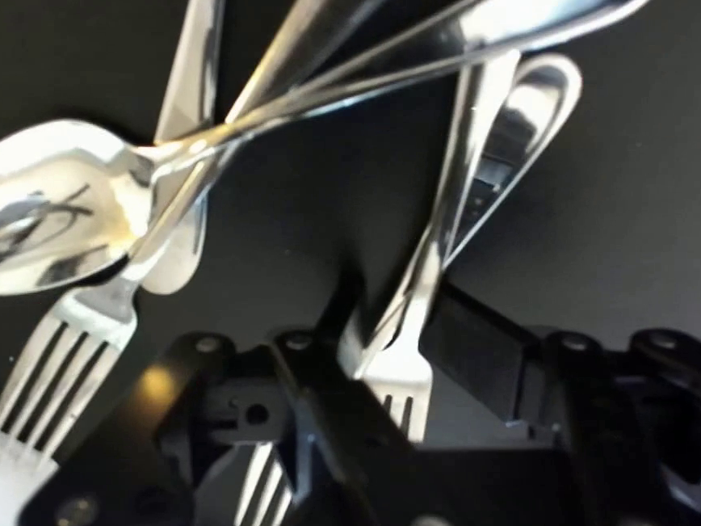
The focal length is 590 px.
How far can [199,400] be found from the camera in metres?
0.10

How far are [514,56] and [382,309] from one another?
64mm

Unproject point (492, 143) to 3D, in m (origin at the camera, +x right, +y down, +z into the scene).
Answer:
(0.033, -0.028, 0.143)

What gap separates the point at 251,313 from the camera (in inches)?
6.71

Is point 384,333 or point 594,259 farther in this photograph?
point 594,259

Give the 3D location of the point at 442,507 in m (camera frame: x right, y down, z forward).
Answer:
(0.011, 0.030, 0.074)

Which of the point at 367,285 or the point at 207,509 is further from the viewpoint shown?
the point at 367,285

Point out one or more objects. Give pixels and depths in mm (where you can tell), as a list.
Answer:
- spoon (36, 210): 133 mm
- flat handle (182, 251): 156 mm
- fork (402, 363)

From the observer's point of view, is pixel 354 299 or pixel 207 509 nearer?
pixel 207 509

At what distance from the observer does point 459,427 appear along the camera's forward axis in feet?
0.44

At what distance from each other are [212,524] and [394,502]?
0.03 m

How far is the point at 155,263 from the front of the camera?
0.516 ft

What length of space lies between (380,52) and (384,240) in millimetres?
49

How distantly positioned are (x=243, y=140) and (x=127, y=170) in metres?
0.03

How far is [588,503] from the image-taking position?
7.7cm

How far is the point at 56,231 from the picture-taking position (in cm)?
13.6

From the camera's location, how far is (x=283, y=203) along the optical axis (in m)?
0.15

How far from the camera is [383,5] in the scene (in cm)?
12.5
